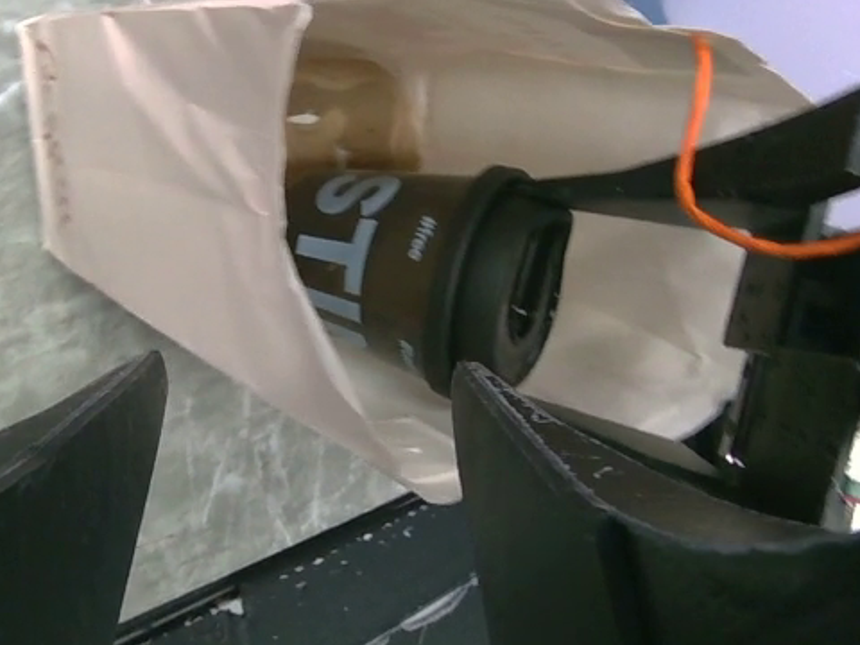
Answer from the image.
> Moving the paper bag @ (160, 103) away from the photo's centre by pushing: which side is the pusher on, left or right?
right
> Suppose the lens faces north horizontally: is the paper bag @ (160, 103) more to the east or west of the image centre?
west
